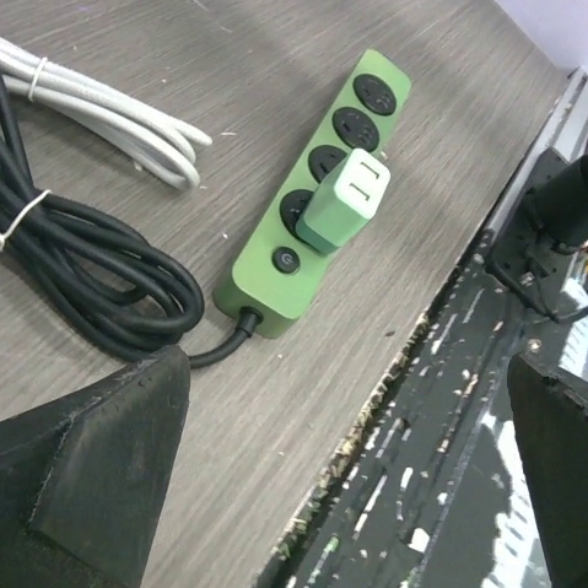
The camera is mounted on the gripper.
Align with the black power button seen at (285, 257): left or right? Left.
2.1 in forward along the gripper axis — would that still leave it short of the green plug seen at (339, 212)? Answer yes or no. Yes.
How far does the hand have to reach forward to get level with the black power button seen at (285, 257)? 4.6 in.
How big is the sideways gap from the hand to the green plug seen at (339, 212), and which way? Left: 0.2 in.
